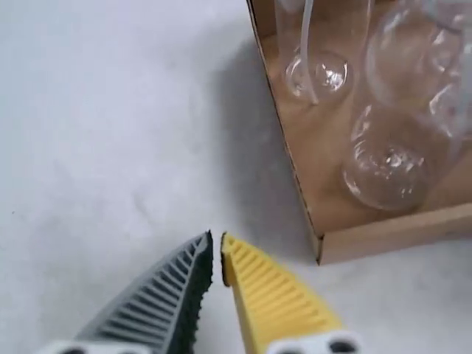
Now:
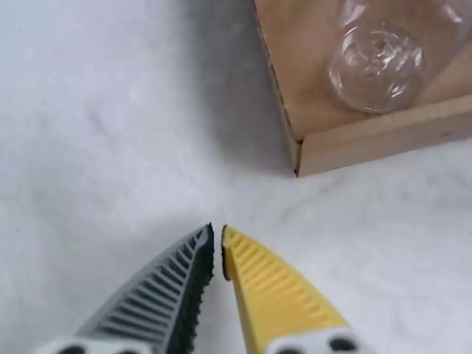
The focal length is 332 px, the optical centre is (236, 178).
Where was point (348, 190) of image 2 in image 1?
[366, 279]
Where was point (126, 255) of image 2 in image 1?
hidden
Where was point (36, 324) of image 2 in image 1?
out of view
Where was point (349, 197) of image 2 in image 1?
[367, 286]
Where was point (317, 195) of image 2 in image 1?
[337, 282]
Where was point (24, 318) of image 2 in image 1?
out of view
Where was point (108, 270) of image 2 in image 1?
hidden
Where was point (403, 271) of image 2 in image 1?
out of view
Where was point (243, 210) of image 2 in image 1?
hidden
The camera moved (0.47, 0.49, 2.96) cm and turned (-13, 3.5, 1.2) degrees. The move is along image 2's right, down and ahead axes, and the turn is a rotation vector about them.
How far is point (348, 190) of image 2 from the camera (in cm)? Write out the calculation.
In image 1: (366, 279)
Lens distortion: small
Without the rotation = (366, 279) rotated by (13, -3.5, -1.2) degrees = (340, 197)
Parallax in x = 340 - 348 = -8 px, too small to triangulate
Estimated depth ≈ 16.1 cm
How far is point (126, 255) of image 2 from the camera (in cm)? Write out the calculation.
In image 1: hidden, so can't triangulate
Estimated depth ≈ 17.2 cm
